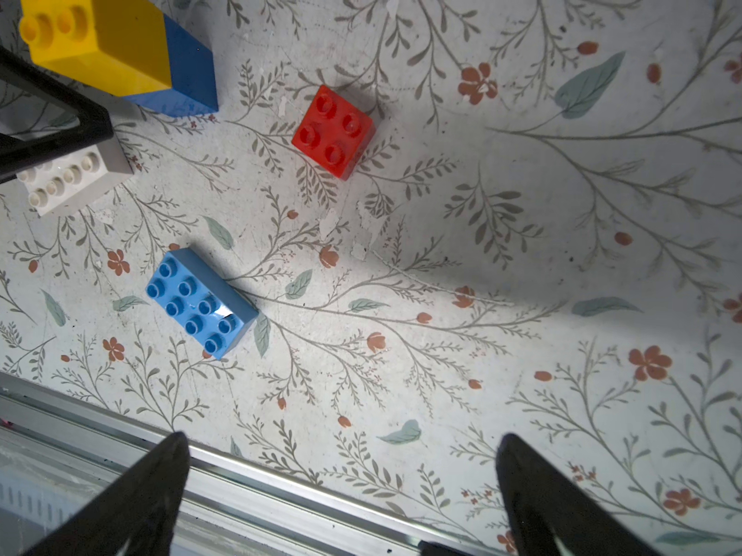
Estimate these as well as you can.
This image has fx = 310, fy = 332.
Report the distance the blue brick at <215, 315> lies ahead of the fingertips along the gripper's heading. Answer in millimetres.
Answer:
Roughly 96 mm.
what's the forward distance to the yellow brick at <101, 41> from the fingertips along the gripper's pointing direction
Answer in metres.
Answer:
Roughly 0.077 m.
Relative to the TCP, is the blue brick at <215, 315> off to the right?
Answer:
No.
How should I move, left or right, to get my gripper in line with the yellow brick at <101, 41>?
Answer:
Left.
